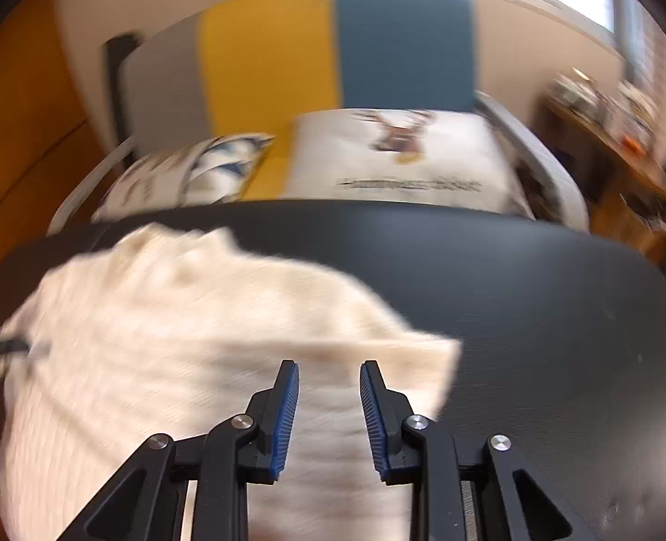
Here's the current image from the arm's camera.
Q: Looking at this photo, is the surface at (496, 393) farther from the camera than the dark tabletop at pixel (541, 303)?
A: no
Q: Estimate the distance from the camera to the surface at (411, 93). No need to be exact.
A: around 615 mm
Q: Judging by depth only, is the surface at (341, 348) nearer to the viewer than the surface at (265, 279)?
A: yes
